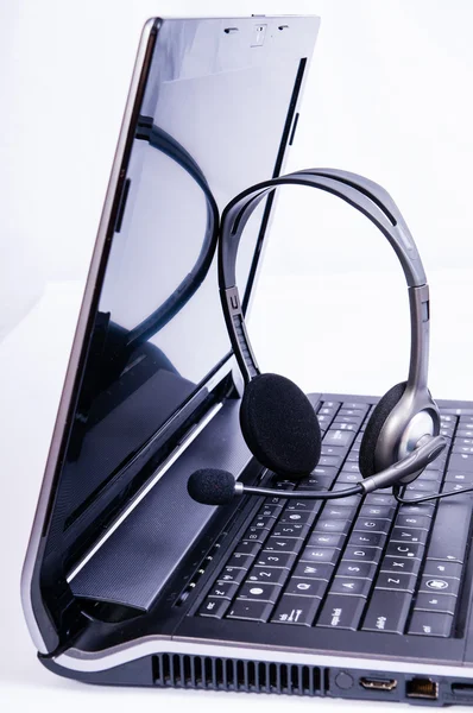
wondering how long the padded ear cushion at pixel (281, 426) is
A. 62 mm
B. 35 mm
A
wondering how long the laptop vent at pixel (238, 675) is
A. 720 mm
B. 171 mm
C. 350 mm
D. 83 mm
D
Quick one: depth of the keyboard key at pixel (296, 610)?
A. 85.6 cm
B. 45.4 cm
A
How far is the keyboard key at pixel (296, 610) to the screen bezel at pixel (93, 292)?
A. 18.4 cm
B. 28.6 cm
A
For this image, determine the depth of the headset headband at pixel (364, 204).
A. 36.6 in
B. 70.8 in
A
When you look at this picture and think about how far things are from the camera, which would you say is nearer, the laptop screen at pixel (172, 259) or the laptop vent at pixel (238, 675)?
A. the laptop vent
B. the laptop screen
A
